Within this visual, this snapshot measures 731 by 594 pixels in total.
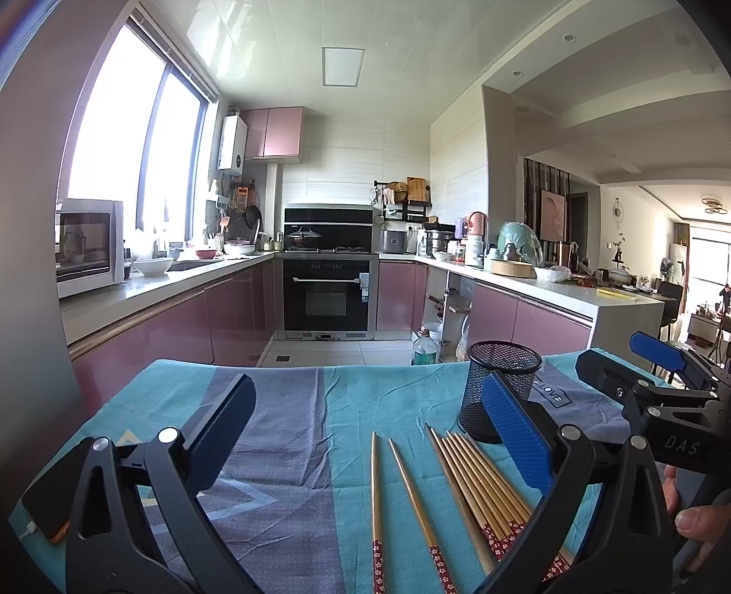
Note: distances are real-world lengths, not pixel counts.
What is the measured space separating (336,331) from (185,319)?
5.605 feet

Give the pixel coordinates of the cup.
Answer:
(478, 392)

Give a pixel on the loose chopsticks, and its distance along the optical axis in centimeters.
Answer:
[416, 502], 17.2 centimeters

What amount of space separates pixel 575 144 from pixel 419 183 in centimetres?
206.6

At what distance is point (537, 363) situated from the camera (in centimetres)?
22.8

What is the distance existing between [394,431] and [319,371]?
0.493ft

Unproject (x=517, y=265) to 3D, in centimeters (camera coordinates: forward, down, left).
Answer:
(111.8, -13.4, -65.9)

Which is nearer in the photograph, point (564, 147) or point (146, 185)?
point (146, 185)

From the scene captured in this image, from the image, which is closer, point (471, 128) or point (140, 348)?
point (140, 348)

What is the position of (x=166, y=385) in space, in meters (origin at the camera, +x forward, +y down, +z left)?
(0.288, 0.120, 0.269)

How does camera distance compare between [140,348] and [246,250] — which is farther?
[246,250]

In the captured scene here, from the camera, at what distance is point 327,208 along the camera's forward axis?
8.683 ft

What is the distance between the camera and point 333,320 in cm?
243.8

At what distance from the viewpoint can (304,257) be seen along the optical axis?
2.291 metres

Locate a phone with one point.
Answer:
[41,512]

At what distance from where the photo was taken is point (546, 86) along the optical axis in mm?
1449

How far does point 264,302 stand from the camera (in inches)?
81.00

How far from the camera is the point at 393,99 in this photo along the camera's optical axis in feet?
7.017

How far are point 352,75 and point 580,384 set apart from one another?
2.397 meters

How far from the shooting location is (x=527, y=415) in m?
0.073
